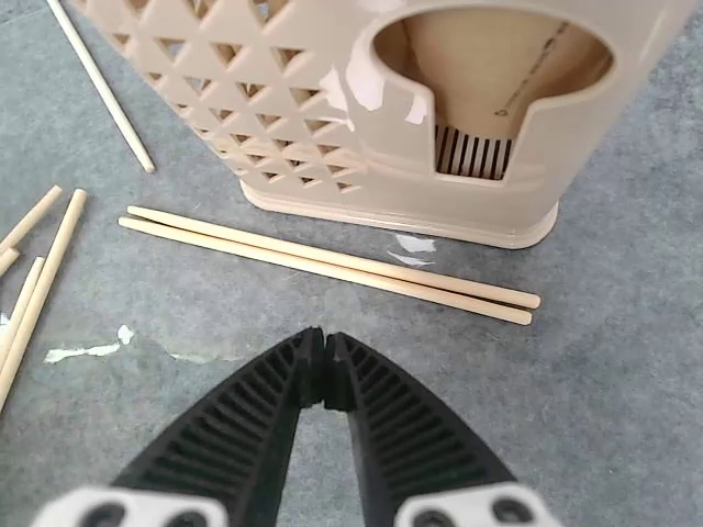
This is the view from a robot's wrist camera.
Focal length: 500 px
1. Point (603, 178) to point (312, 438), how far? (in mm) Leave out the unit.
163
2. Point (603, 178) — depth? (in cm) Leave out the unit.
21.2
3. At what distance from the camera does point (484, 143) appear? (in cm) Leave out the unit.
15.7
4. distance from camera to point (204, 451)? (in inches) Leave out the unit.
3.5
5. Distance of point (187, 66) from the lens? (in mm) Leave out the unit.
134
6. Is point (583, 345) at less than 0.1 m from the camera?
No
